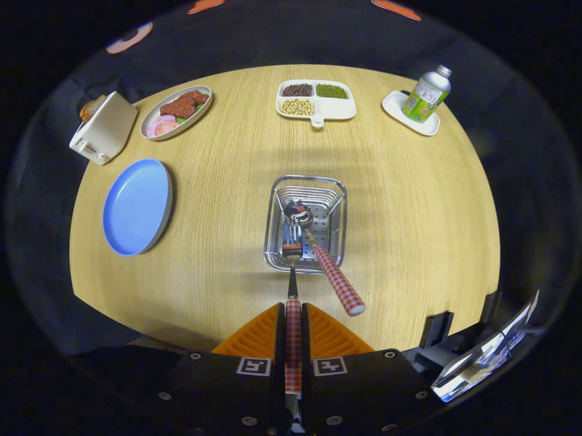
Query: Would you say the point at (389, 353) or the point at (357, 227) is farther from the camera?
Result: the point at (357, 227)
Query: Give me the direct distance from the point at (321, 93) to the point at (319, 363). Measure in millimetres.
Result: 468mm
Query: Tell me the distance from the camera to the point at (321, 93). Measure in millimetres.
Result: 339mm
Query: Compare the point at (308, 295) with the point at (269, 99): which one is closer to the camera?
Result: the point at (308, 295)
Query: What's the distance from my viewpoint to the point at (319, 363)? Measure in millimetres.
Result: 60mm
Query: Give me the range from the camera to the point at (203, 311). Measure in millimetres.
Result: 265mm
